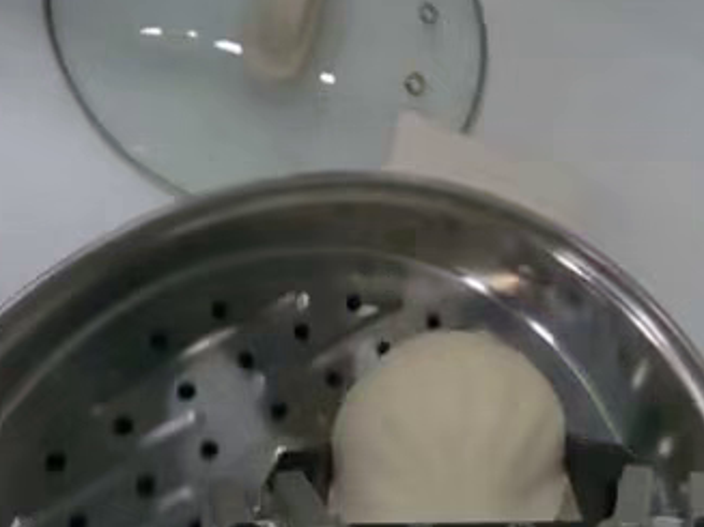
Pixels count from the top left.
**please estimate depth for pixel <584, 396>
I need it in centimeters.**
Estimated at 27.6 centimeters.

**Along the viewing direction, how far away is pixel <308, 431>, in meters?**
Somewhere near 0.284 meters.

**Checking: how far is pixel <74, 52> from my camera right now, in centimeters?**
The depth is 45.7 centimeters.

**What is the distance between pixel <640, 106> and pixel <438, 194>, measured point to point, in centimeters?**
Roughly 35.0 centimeters in a straight line.

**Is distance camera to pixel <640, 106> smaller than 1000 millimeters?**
yes

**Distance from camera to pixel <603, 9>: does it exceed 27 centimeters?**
yes

